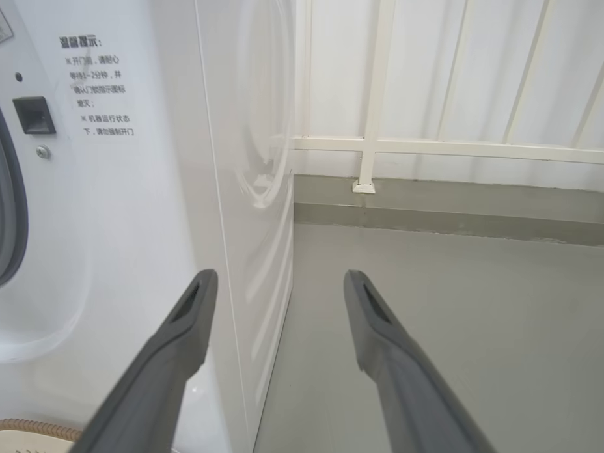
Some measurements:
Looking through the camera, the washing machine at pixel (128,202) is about 7.2 inches away.
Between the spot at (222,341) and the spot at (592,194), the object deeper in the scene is the spot at (592,194).
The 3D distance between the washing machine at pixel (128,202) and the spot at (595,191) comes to 59.7 inches.
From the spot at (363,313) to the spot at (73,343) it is 11.3 inches.
